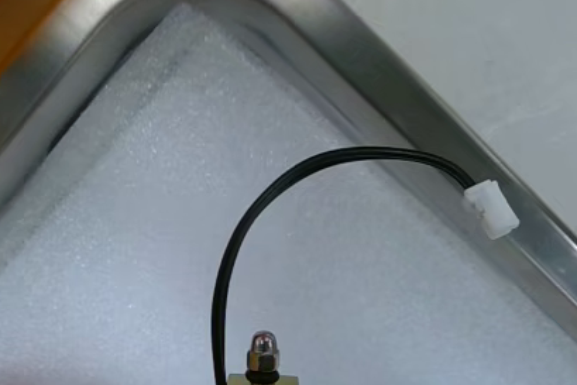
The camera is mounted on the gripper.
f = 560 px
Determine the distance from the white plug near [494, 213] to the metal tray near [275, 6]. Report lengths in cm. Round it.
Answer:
7 cm
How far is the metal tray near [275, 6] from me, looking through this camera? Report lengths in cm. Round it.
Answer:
12 cm
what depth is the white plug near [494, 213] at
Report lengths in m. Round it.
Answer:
0.12 m
